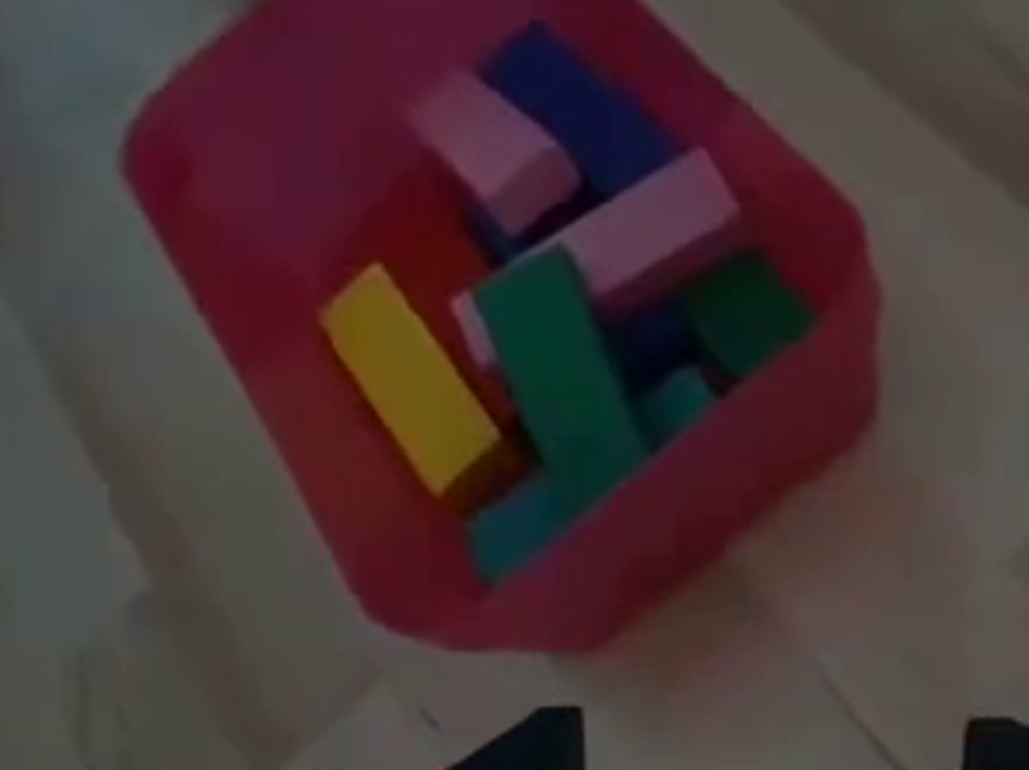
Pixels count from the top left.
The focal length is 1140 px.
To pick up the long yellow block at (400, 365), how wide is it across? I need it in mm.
about 23 millimeters

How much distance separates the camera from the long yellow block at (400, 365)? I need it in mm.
about 310 millimeters

